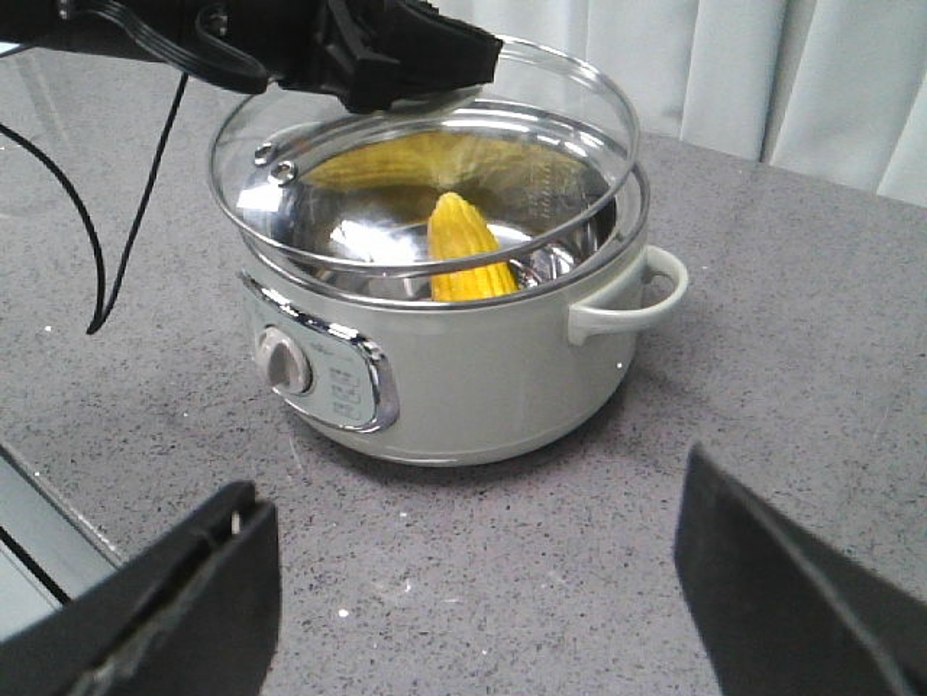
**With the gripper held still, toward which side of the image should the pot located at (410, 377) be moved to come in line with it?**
right

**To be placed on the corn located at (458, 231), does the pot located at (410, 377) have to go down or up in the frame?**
up

